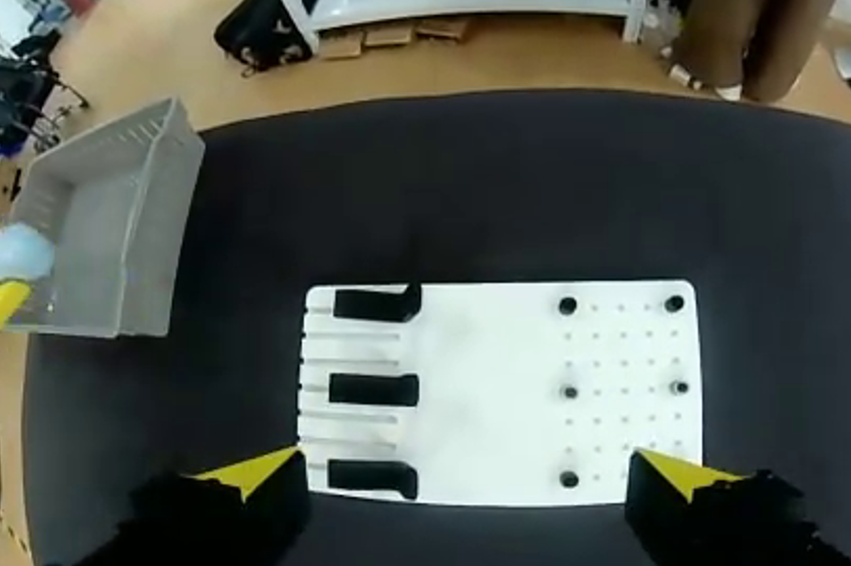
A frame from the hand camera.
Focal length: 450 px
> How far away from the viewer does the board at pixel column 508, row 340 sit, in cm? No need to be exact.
31
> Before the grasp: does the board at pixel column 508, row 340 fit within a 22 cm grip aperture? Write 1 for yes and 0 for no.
1
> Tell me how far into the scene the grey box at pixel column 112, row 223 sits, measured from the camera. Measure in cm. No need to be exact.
39
